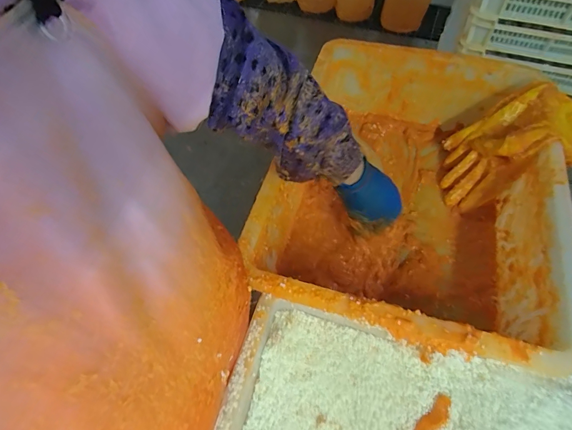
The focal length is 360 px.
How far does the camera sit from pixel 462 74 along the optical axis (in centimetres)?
70.2

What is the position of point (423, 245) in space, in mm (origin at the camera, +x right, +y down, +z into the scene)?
(231, 50, 604)

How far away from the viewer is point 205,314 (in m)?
0.281

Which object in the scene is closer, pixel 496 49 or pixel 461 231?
pixel 461 231

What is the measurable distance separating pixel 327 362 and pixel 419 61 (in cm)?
59.8

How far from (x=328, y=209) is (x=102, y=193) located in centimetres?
45.4

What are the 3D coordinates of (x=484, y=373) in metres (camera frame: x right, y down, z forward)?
(0.215, 0.171, 0.394)

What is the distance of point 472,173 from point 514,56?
34.1cm

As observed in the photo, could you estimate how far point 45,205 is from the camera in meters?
0.177

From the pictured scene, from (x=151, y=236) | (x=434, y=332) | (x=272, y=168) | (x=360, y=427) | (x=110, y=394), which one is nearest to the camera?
(x=110, y=394)

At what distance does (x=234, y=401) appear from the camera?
0.372 meters

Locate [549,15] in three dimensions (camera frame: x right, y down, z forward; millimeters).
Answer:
(527, -399, 700)

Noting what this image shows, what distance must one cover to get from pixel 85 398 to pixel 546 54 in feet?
3.118

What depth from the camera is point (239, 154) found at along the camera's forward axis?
5.867 ft

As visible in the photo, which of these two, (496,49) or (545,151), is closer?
(545,151)

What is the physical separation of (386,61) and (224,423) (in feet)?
2.270

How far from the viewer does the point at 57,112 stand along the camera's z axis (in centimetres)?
19.0

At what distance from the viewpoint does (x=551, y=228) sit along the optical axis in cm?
48.4

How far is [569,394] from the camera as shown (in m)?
0.363

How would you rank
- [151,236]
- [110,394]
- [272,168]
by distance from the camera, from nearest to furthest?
[110,394], [151,236], [272,168]

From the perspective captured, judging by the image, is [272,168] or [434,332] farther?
[272,168]

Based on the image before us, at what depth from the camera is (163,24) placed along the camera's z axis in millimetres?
281

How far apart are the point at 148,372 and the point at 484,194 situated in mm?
616
